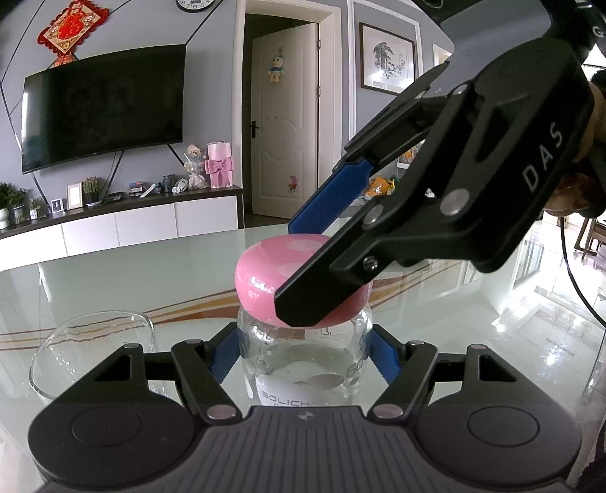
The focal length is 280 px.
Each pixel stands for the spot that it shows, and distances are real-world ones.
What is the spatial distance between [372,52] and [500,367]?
411.8 centimetres

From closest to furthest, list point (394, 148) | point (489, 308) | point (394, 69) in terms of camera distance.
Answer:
point (394, 148) → point (489, 308) → point (394, 69)

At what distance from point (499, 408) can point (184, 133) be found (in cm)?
259.0

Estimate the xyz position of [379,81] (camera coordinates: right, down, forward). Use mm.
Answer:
(961, -2393, 3158)

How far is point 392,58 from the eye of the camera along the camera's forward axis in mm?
3085

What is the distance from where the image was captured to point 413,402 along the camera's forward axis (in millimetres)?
62

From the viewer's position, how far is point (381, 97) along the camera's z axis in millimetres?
3274

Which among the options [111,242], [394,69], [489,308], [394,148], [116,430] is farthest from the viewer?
[394,69]

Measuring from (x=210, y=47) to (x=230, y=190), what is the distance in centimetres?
160.3

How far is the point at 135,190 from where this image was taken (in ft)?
6.159

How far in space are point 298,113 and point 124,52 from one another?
2.370m

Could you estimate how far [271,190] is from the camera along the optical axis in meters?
3.745

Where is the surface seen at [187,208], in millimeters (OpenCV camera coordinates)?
(-806, -351, 1761)

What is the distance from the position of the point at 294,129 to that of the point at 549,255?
3.532 metres

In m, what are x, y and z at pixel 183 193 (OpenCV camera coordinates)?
(-0.877, -0.480, 1.840)

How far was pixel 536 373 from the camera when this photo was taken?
0.590 feet

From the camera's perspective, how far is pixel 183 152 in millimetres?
2129

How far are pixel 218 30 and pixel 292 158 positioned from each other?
1939 millimetres

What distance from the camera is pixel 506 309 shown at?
29.1 centimetres

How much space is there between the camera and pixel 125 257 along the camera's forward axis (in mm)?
459

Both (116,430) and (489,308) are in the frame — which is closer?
(116,430)

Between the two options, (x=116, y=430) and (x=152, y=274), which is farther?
(x=152, y=274)

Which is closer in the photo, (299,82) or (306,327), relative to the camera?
(306,327)
